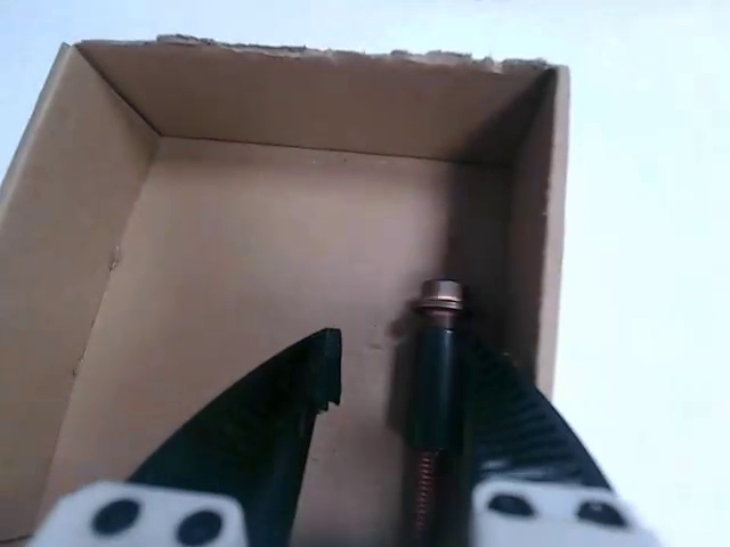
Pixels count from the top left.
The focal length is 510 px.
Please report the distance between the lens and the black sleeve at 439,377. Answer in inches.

About 6.0 in

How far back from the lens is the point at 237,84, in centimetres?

About 17.0 cm

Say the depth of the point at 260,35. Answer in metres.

About 0.220 m

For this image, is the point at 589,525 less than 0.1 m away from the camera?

Yes

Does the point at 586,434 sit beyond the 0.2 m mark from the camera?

No

